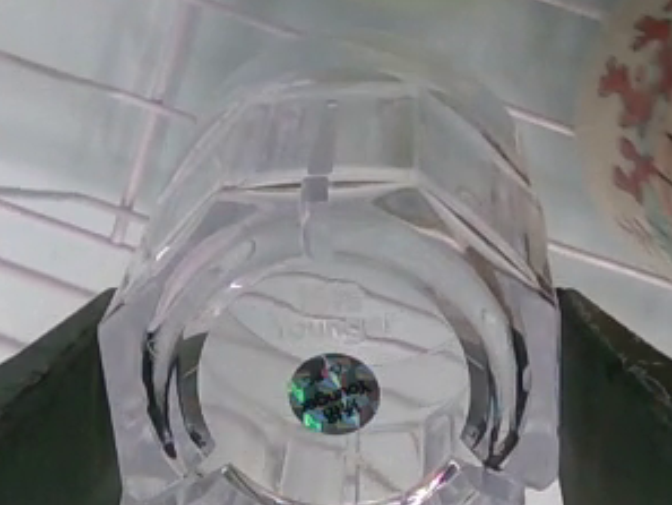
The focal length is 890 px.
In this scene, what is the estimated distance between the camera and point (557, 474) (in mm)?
137

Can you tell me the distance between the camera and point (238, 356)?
0.128 metres

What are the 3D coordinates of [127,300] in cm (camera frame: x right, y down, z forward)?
(-2.9, 0.7, 12.6)

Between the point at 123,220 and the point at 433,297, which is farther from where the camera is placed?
the point at 123,220

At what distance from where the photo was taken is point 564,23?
0.241 m

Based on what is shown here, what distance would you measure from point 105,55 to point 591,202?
0.148 meters

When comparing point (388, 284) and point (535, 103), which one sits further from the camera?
point (535, 103)

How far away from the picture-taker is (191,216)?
4.96 inches

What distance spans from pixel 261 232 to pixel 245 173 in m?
0.012

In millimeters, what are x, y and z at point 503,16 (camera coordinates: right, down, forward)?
(47, -65, 242)

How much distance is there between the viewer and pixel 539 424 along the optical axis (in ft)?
0.416

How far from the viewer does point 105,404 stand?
125 millimetres

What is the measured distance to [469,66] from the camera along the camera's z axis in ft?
0.808

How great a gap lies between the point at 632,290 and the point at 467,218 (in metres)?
0.154

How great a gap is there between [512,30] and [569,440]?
5.56 inches

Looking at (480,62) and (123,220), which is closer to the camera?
(480,62)

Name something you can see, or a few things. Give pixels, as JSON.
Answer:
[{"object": "clear glass cup", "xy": [331, 413]}]

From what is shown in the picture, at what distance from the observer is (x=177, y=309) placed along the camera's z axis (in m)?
0.125
